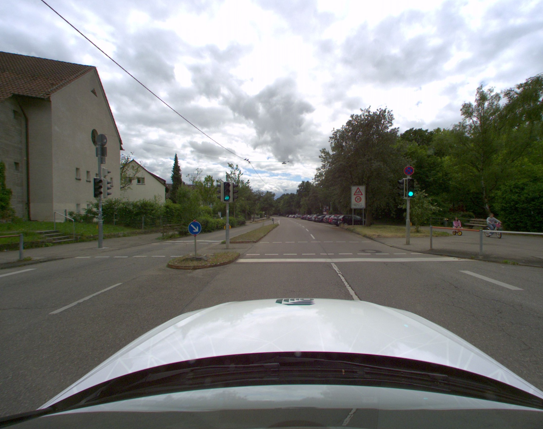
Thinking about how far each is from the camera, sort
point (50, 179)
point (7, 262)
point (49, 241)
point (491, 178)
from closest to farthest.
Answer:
point (7, 262) < point (49, 241) < point (50, 179) < point (491, 178)

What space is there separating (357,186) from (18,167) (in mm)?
24331

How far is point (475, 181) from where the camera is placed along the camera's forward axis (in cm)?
2303

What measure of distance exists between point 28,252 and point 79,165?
13.1 meters

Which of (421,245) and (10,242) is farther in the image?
(10,242)

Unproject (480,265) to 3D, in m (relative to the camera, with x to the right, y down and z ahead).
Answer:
(6.05, 1.46, 6.25)

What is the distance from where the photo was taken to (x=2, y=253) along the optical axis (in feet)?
31.8

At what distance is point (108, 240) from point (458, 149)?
33629 mm

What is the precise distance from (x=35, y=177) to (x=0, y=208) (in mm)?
4398

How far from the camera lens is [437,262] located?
6.80 m

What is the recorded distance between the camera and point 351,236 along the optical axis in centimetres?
1555

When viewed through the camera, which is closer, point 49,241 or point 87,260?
point 87,260

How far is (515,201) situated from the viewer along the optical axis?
1364 centimetres

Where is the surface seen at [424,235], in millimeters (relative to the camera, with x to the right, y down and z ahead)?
(9220, 1231, 13196)

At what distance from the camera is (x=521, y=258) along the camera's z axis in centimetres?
661

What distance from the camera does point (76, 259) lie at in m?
9.04

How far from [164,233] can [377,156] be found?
17807 millimetres

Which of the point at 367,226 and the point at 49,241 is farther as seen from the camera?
the point at 367,226

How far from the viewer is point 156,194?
4688cm

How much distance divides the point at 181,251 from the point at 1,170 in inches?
525

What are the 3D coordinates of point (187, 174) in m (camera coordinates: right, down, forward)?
(-17.10, -8.18, 50.21)

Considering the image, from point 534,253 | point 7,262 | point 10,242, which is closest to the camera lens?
point 534,253

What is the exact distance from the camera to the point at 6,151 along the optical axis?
51.1 ft
